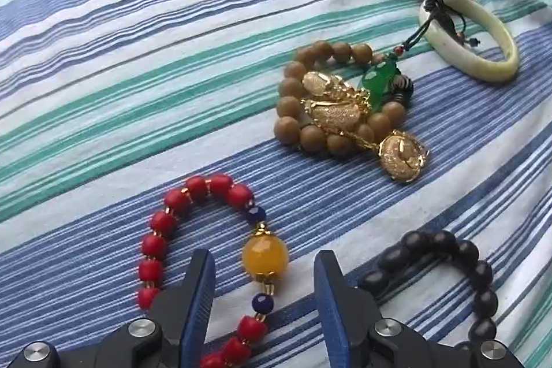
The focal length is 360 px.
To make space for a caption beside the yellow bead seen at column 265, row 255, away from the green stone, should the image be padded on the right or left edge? Left
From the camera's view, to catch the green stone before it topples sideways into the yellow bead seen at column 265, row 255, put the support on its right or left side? Left
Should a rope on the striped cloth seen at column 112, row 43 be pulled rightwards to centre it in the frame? Yes
